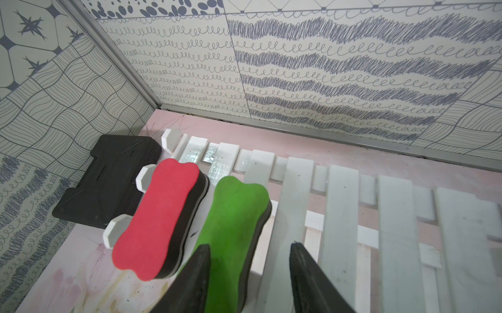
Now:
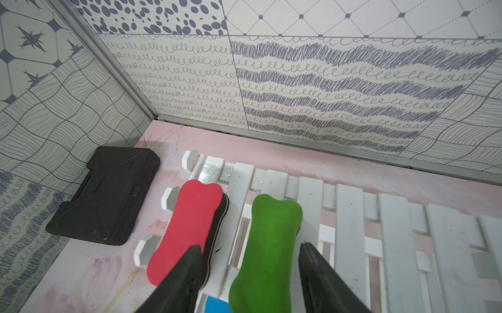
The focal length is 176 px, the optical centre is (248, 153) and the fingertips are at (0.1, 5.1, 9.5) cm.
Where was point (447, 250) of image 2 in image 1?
[458, 242]
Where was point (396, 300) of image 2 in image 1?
[391, 297]
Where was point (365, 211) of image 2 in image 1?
[361, 195]
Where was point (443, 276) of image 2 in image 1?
[450, 271]
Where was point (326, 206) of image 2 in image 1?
[316, 189]
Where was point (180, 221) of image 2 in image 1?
[151, 201]
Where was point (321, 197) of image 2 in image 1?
[310, 178]
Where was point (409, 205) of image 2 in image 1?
[413, 188]
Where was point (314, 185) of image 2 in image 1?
[304, 165]
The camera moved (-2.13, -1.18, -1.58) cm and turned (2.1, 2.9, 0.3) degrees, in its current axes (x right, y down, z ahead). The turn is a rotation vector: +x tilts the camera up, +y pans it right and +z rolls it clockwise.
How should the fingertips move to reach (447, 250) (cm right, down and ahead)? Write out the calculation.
Same point in image 1: (458, 242)
Lens distortion: small
Corrected for the turn = (458, 242) rotated by (-2.1, -2.9, -0.3) degrees = (442, 244)
Disparity in y = 244 - 250 = -6 px, too small to triangulate
Estimated depth ≈ 11.6 cm
Right of the camera ≈ 13.2 cm
Down from the camera ≈ 6.0 cm
Offset = (right, down, depth) - fingertips = (13.2, 6.0, 11.6) - (0.1, 5.1, 9.5) = (13.1, 0.9, 2.1) cm
Would closing now pinch that exact spot? no
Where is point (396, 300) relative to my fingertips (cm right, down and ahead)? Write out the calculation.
Same point in image 1: (391, 297)
Lens distortion: small
Corrected for the turn = (391, 297) rotated by (-2.1, -2.9, -0.3) degrees = (382, 301)
Disparity in x = 382 - 396 = -14 px
Pixels from centre = 382 - 248 = 134 px
Depth = (focal length × move right - pixels from centre × move ahead) / disparity = (176 × (-2.13) - 134 × (-1.58)) / (-14) = (-374.88 - (-211.72)) / (-14) = -163.16 / (-14) = 11.7 cm
Right of the camera ≈ 9.9 cm
Down from the camera ≈ 9.2 cm
Offset = (right, down, depth) - fingertips = (9.9, 9.2, 11.7) - (0.1, 5.1, 9.5) = (9.8, 4.1, 2.2) cm
Would closing now pinch that exact spot? no
